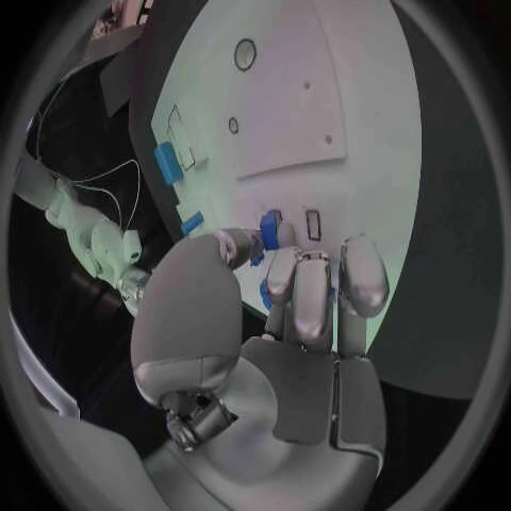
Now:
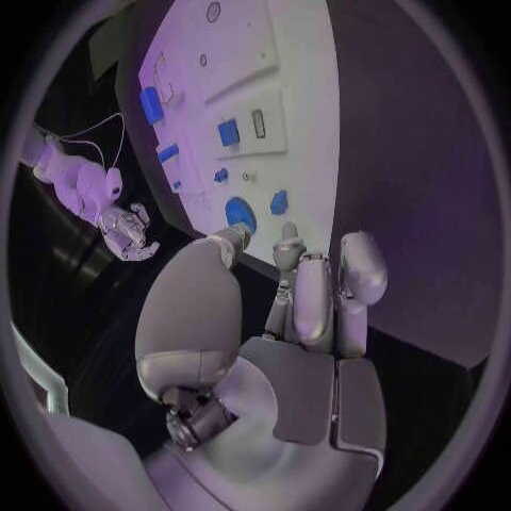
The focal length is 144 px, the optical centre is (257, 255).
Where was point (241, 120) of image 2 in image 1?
[289, 214]
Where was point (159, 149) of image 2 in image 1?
[180, 212]
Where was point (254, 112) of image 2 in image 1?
[309, 211]
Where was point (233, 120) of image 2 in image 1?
[278, 211]
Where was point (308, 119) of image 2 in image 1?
[374, 228]
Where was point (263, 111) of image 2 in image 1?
[321, 212]
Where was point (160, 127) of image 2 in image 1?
[180, 189]
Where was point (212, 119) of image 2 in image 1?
[248, 201]
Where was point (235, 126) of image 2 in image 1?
[282, 219]
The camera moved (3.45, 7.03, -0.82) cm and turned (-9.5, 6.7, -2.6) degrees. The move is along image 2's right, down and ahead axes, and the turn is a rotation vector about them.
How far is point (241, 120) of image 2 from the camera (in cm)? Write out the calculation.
Same point in image 1: (289, 214)
Lens distortion: too large to triangulate
Depth ≈ 13.3 cm
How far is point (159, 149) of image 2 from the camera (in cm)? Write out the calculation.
Same point in image 1: (180, 212)
Lens distortion: too large to triangulate
Depth ≈ 26.3 cm
